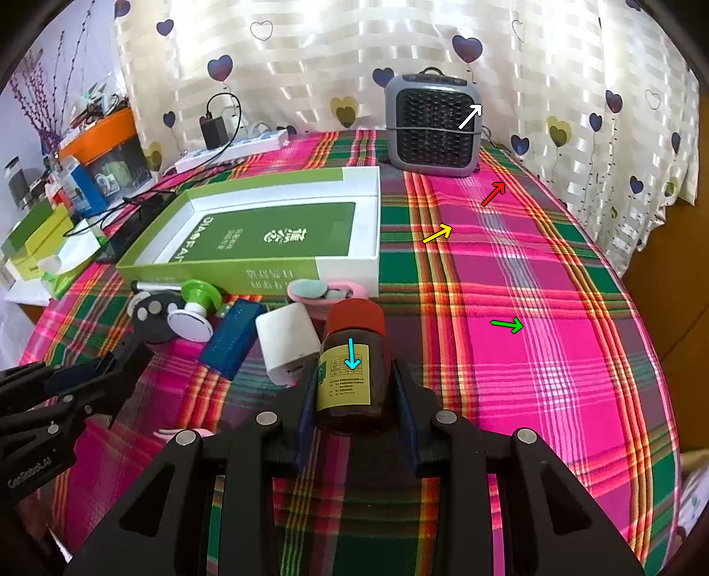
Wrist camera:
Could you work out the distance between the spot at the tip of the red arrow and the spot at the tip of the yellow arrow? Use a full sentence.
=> The real-world distance between the spot at the tip of the red arrow and the spot at the tip of the yellow arrow is approximately 16.2 centimetres.
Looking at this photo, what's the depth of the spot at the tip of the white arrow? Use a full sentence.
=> The estimated depth of the spot at the tip of the white arrow from the camera is 23.3 centimetres.
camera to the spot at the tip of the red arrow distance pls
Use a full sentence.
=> The spot at the tip of the red arrow lies at roughly 30.2 centimetres from the camera.
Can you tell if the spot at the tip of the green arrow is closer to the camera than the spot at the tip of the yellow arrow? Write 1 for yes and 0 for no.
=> 1
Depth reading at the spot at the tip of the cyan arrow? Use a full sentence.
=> The range from the camera to the spot at the tip of the cyan arrow is 9.7 centimetres.
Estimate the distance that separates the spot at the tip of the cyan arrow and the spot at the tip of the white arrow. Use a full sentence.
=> The direct distance between the spot at the tip of the cyan arrow and the spot at the tip of the white arrow works out to 31.8 centimetres.
